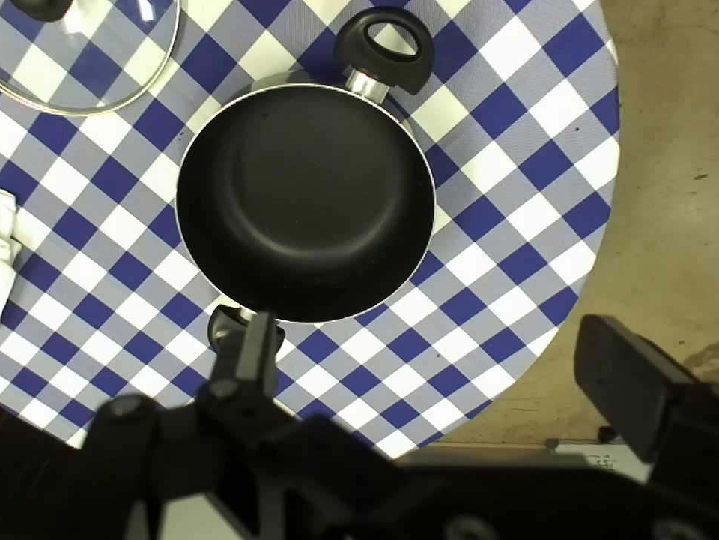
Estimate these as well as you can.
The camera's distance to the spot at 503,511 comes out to 8.6 cm.
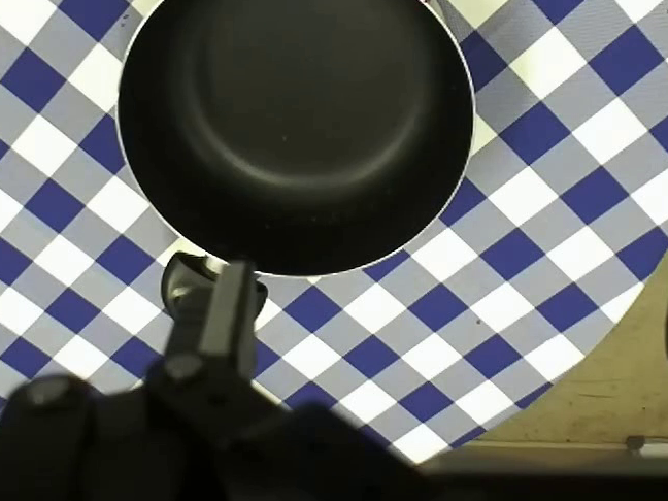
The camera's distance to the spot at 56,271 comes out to 71.2 cm.
